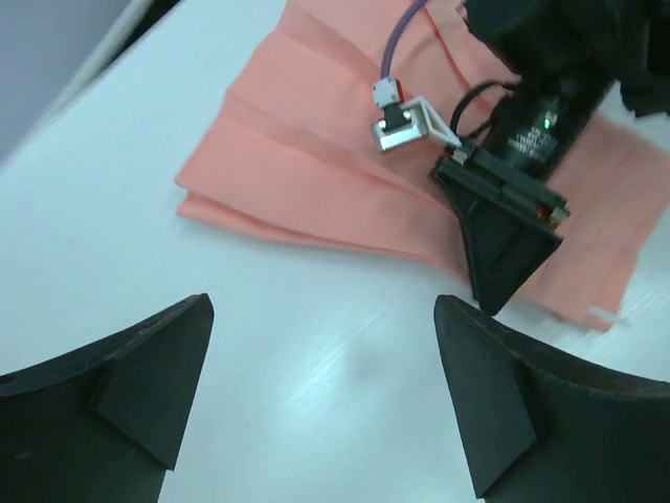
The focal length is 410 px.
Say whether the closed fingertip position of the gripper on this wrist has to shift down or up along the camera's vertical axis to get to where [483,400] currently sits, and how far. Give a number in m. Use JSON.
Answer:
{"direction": "down", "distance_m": 0.023}

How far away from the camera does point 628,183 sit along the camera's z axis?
13.31 inches

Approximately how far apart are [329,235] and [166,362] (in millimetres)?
278

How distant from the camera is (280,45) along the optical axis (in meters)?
0.45

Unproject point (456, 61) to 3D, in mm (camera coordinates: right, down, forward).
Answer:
(109, -179, 391)

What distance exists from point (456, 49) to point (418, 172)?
128 mm

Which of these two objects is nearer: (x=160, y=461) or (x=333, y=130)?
(x=160, y=461)

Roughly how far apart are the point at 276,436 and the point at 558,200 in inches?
11.53

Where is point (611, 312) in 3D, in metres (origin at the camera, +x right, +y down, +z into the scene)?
(0.215, 0.050, 0.324)

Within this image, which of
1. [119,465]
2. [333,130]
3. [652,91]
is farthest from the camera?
[333,130]

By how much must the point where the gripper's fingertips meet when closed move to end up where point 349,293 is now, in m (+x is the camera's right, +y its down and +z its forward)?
(0.013, 0.023, 0.223)

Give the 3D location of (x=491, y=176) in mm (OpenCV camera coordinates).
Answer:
(102, -50, 280)

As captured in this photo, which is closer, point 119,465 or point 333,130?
point 119,465

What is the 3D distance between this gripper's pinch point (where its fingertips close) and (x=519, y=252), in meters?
0.19

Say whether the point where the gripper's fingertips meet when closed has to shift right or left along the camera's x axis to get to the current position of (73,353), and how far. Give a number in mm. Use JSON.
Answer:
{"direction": "left", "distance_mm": 55}

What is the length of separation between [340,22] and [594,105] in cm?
27.6

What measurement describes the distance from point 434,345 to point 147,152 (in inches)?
14.81

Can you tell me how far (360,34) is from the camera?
42.5 cm

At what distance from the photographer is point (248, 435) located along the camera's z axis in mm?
361

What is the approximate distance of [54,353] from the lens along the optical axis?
43.9 cm

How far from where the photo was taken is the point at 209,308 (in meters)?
0.15

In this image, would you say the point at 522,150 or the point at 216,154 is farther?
the point at 216,154

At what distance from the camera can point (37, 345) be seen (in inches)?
17.69

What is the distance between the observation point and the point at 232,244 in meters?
0.41

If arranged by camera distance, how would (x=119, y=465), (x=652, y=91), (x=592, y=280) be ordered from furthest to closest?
(x=592, y=280) > (x=652, y=91) > (x=119, y=465)

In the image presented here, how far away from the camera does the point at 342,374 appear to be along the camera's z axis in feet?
1.18

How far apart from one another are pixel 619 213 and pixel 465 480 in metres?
0.25
